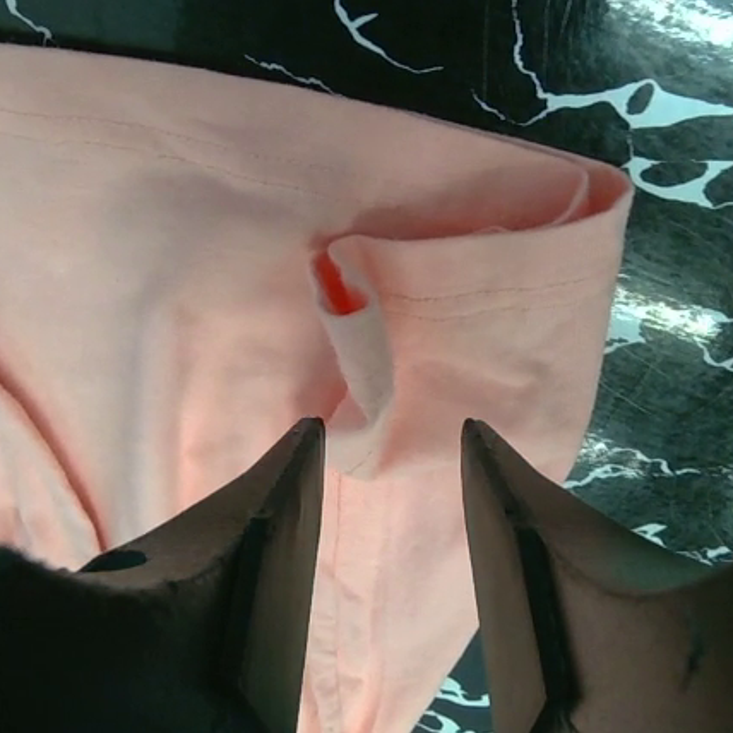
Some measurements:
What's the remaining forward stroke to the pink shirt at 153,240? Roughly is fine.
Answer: approximately 6 centimetres
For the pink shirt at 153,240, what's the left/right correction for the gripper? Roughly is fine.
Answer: left by 7 centimetres
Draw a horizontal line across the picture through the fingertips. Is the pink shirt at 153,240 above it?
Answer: yes
